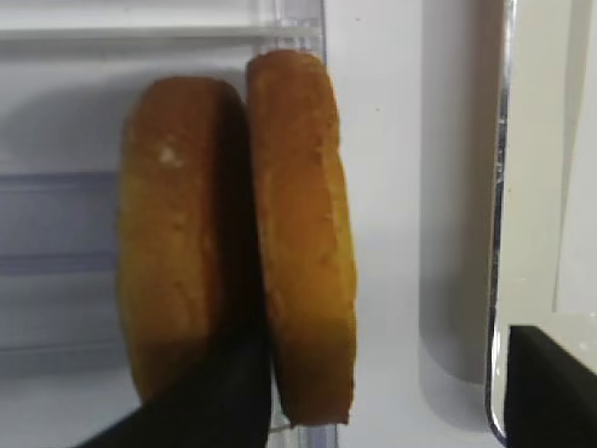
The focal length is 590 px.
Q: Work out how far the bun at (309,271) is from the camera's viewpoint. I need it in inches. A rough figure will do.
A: 5
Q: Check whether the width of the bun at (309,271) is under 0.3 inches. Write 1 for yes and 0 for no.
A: 0
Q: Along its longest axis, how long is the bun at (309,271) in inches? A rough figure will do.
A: 3
